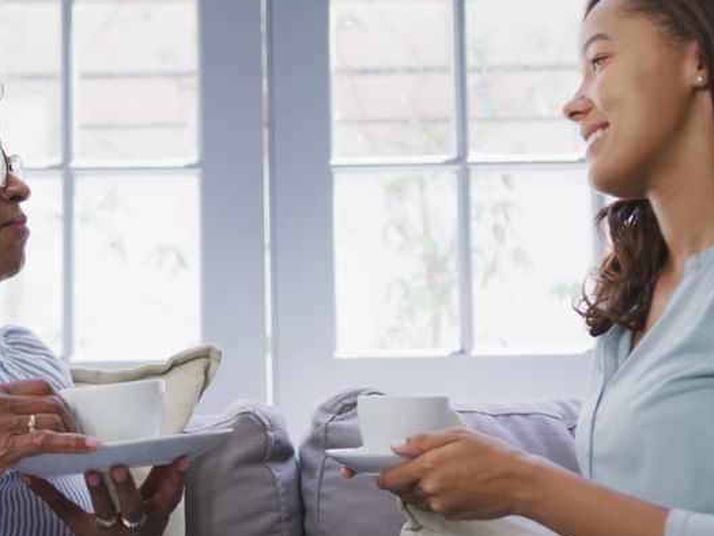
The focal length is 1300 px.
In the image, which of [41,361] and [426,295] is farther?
[426,295]

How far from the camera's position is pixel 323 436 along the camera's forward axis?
2.06 meters

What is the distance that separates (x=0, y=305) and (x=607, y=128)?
1.49 m

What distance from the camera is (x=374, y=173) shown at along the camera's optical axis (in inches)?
103

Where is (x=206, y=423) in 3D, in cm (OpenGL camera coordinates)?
(-24, -25, -209)

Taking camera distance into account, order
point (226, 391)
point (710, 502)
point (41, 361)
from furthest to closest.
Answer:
point (226, 391) → point (41, 361) → point (710, 502)

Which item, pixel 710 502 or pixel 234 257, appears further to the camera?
pixel 234 257

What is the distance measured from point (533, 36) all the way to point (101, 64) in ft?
2.89

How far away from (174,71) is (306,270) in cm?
49

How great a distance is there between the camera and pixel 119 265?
260 centimetres

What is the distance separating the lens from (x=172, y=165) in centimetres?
258

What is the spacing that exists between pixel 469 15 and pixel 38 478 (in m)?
1.46

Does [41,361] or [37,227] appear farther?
[37,227]

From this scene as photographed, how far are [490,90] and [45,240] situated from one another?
95 centimetres

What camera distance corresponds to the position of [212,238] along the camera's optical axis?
2530mm

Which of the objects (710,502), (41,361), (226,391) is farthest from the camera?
(226,391)

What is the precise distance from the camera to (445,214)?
2632 mm

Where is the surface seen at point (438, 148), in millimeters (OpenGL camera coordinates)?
(164, 240, -2643)

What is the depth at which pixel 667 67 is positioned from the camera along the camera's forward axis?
4.92ft

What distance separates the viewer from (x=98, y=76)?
263 cm

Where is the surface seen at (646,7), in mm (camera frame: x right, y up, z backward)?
(335, 301, -1528)

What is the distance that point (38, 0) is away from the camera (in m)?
2.63

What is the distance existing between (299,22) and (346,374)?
2.31ft
